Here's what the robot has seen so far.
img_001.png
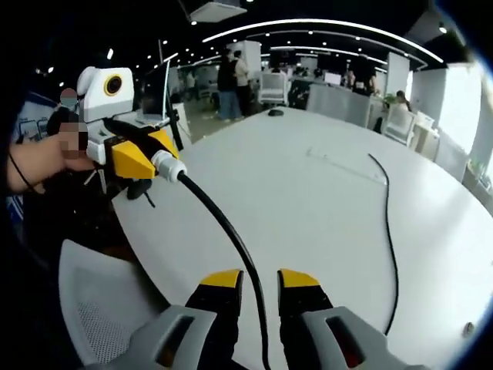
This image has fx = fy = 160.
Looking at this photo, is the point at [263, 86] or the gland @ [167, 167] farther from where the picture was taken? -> point at [263, 86]
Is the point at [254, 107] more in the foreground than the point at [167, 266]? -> No
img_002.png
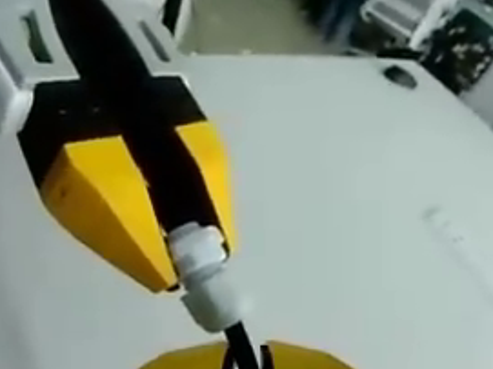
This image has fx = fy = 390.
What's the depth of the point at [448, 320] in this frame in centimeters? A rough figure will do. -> 41
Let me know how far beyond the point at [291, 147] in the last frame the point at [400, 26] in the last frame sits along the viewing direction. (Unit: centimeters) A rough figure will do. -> 180
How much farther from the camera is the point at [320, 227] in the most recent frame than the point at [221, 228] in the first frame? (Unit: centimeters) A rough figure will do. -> 13
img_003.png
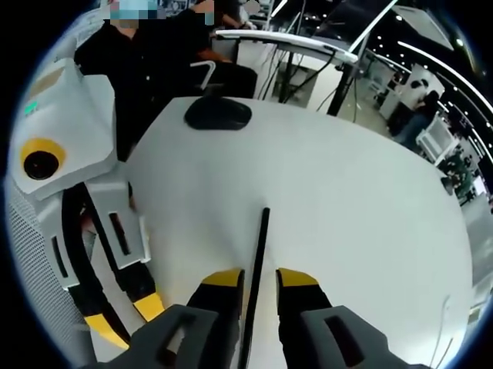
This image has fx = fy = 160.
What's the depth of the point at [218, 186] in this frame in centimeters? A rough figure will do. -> 17
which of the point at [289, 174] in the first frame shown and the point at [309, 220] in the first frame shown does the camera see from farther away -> point at [289, 174] in the first frame shown
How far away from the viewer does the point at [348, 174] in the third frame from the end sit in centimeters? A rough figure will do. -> 45
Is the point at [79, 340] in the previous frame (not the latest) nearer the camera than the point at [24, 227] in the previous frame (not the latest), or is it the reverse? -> point at [79, 340] in the previous frame (not the latest)
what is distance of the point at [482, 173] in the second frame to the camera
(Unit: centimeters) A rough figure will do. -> 72
